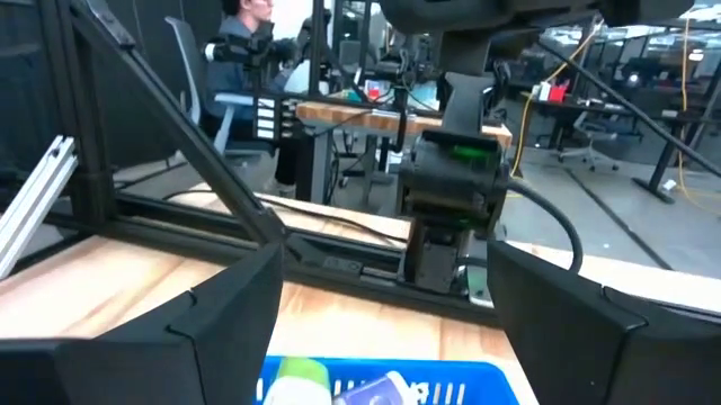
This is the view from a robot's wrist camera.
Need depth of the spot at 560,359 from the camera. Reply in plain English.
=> The spot at 560,359 sits about 3.0 inches away.
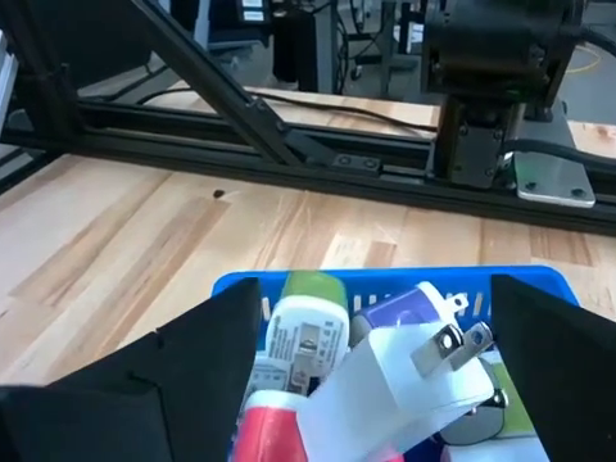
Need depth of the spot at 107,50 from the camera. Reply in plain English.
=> The spot at 107,50 sits about 103.1 inches away.
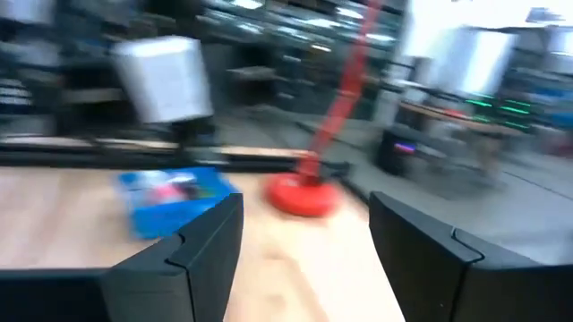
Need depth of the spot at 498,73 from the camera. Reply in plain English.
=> The spot at 498,73 sits about 139.4 inches away.
